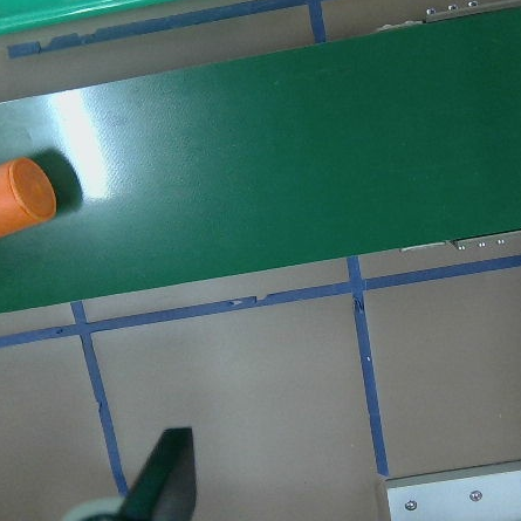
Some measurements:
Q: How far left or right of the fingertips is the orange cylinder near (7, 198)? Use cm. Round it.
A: 22 left
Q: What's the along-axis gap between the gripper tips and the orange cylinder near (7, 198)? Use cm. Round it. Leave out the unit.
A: 21
